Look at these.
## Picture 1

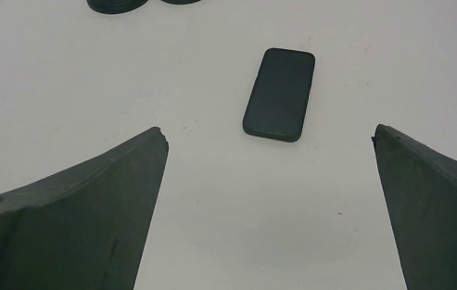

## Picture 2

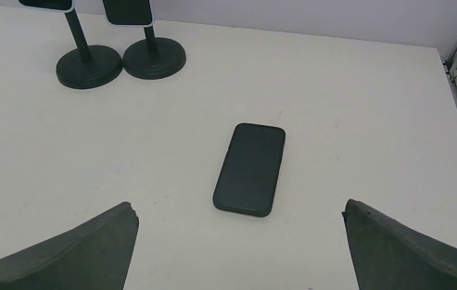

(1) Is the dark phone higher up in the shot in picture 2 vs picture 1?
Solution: No.
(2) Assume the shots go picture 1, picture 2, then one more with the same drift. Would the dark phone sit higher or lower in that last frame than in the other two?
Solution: Lower.
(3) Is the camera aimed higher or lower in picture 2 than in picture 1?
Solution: Higher.
